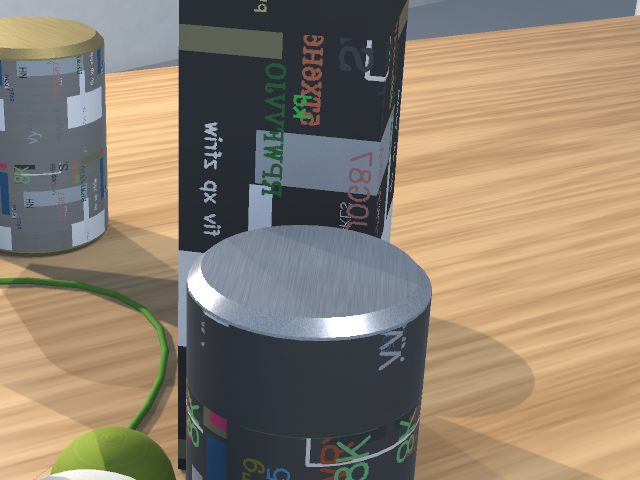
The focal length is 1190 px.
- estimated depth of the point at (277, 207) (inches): 15.7
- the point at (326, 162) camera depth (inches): 15.4
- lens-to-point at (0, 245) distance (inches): 24.0
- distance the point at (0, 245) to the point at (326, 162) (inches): 10.9
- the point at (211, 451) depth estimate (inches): 14.0
